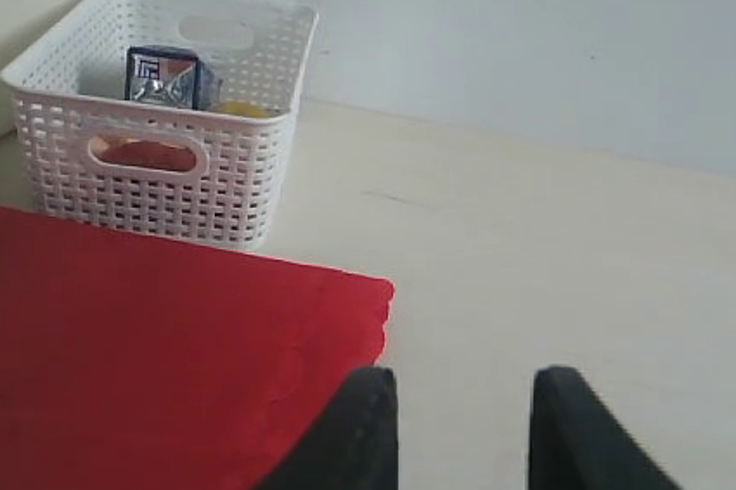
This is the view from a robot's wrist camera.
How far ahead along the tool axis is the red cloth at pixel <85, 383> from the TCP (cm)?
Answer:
22.2
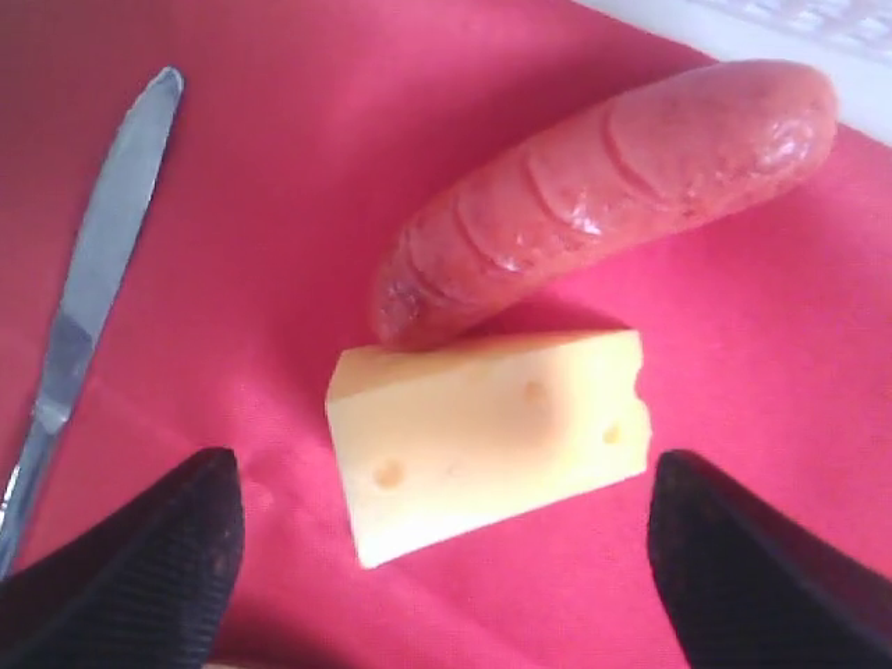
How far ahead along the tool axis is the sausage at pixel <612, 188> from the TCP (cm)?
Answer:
2.2
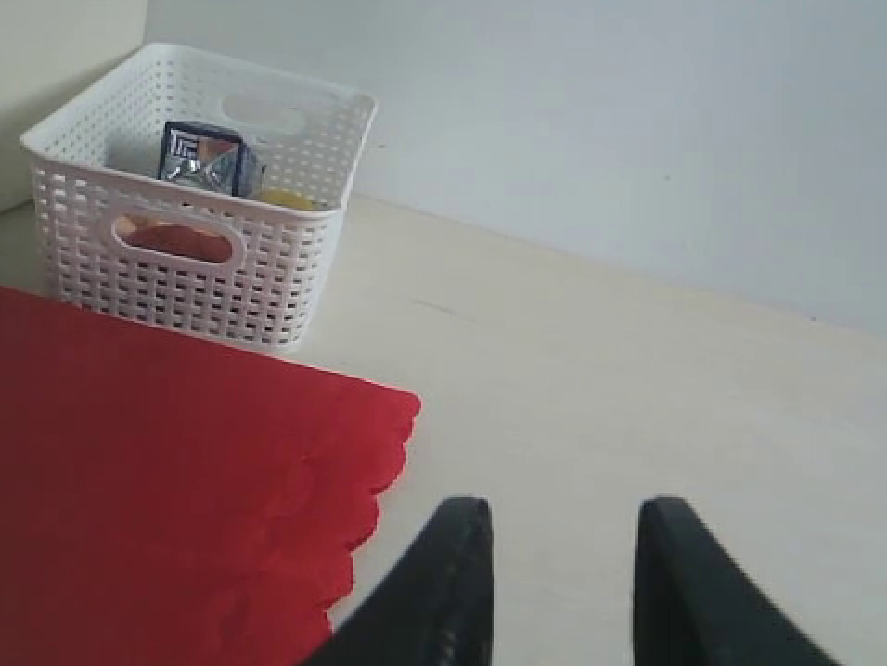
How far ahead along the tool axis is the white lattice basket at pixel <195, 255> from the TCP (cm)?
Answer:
33.3
